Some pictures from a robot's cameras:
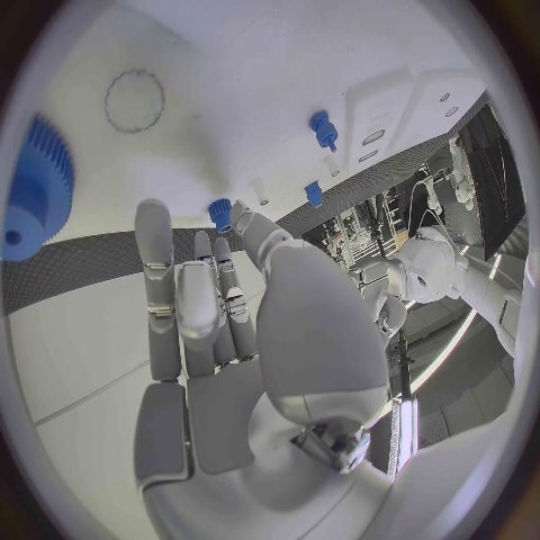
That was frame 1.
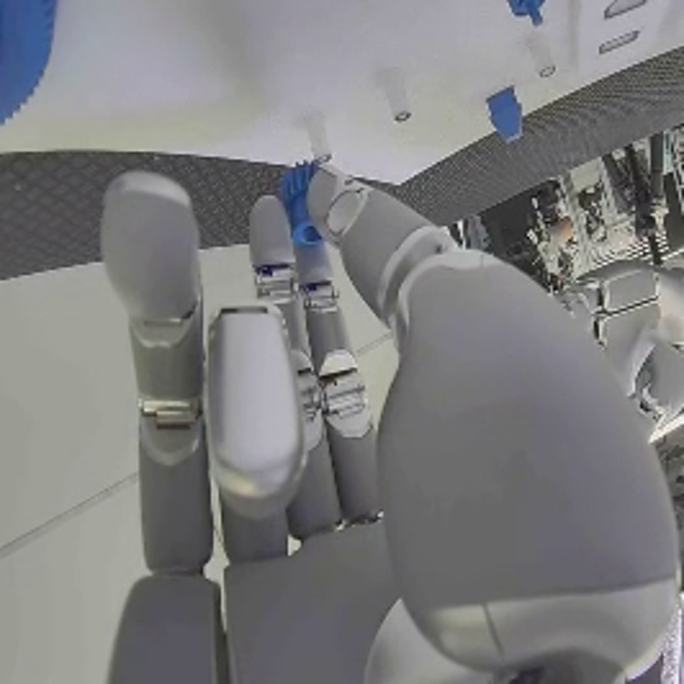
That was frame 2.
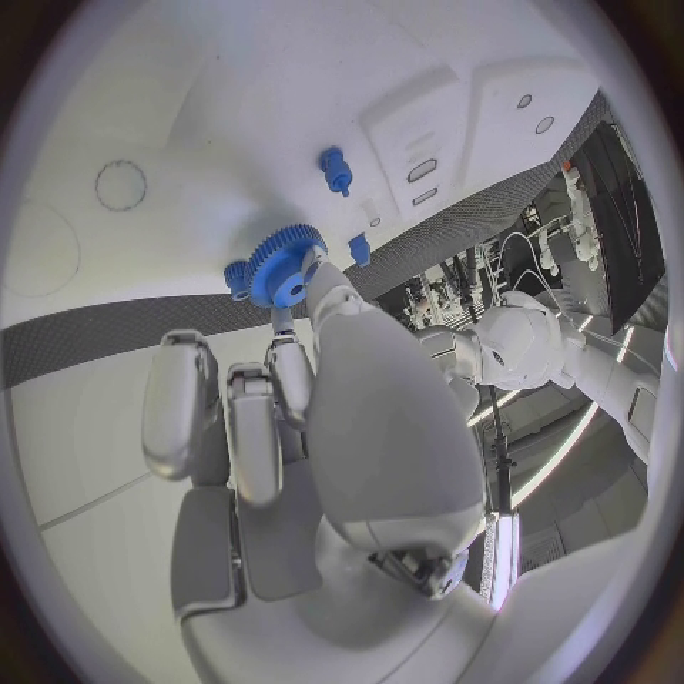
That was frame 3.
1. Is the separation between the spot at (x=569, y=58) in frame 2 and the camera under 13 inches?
yes
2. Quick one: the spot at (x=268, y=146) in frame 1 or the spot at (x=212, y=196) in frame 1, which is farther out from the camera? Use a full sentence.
Of the spot at (x=212, y=196) in frame 1 and the spot at (x=268, y=146) in frame 1, the more distant from the viewpoint is the spot at (x=212, y=196) in frame 1.
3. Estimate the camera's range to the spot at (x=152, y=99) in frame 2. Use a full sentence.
The distance from the camera to the spot at (x=152, y=99) in frame 2 is 4.1 inches.
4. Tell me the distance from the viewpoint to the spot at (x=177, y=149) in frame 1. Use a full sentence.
Relative to the camera, the spot at (x=177, y=149) in frame 1 sits at a depth of 2.4 inches.
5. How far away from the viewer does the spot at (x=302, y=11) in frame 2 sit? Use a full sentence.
The estimated depth of the spot at (x=302, y=11) in frame 2 from the camera is 3.6 inches.
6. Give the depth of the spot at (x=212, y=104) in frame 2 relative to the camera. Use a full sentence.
Along the camera's viewing axis, the spot at (x=212, y=104) in frame 2 is 4.7 inches out.
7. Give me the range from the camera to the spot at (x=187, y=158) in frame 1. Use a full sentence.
The image puts the spot at (x=187, y=158) in frame 1 at a depth of 2.8 inches.
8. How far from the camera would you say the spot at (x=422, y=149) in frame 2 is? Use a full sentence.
The camera sees the spot at (x=422, y=149) in frame 2 at a depth of 9.6 inches.
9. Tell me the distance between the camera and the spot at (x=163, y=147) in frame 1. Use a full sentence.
As far as I can tell, the spot at (x=163, y=147) in frame 1 is 2.2 inches from the camera.
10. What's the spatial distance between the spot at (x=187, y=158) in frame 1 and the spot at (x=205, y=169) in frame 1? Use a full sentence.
The straight-line distance between the spot at (x=187, y=158) in frame 1 and the spot at (x=205, y=169) in frame 1 is 0.7 inches.
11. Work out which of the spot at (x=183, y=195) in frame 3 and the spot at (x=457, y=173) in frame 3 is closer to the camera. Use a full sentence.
Between the spot at (x=457, y=173) in frame 3 and the spot at (x=183, y=195) in frame 3, the nearer to the camera turns out to be the spot at (x=183, y=195) in frame 3.
